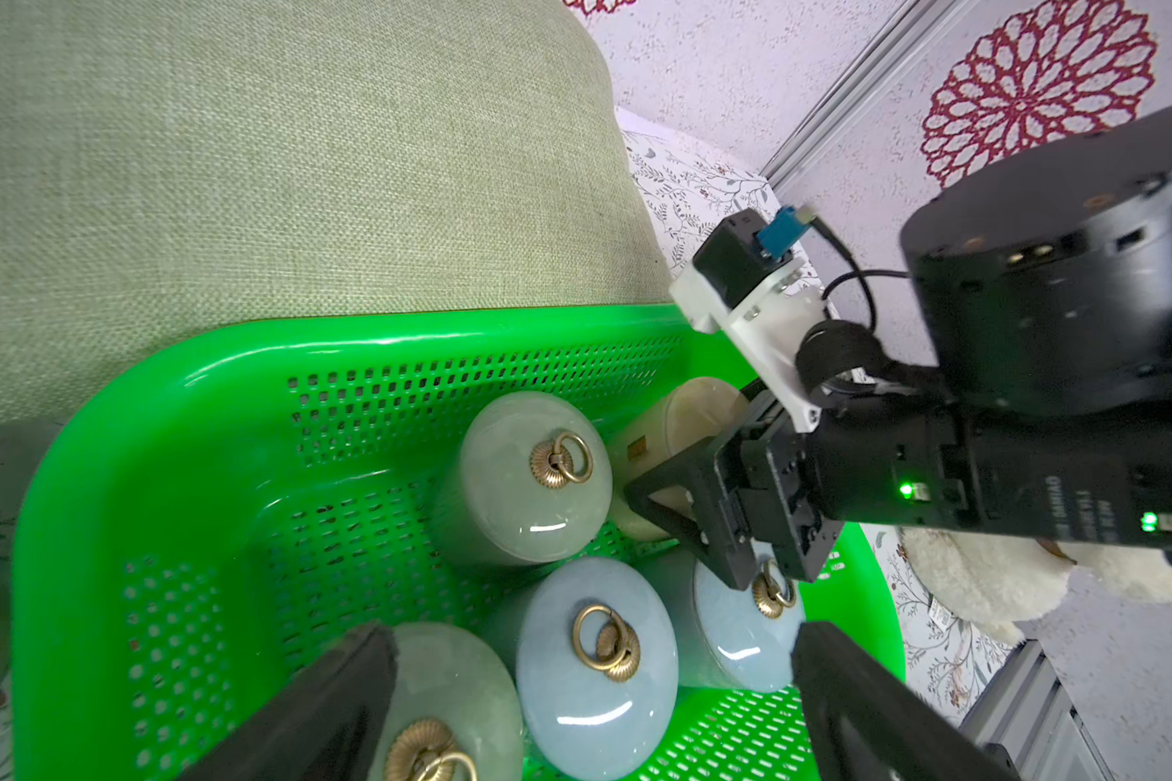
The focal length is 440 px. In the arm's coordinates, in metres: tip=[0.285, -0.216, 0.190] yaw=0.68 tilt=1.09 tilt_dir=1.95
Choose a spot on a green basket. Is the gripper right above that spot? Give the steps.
Green basket: at (232, 493)
Spot straight below the gripper: (479, 660)
Gap right in the image ≈ -0.103 m
Gap up in the image ≈ 0.063 m
Image right, in the arm's axes = (cos(yaw), sin(yaw)) = (cos(0.68), sin(0.68)) = (0.778, 0.629)
Image up, in the arm's axes = (-sin(yaw), cos(yaw)) = (-0.629, 0.778)
Move = gap right · image right + gap up · image up = -0.103 · (0.778, 0.629) + 0.063 · (-0.629, 0.778) = (-0.120, -0.016) m
Goal = tip + move = (0.285, -0.216) + (-0.120, -0.016) = (0.165, -0.232) m
Length of the move = √((-0.120)² + (-0.016)²) = 0.121 m
Lined up (within 0.02 m)? 0.121 ≥ 0.02, so no
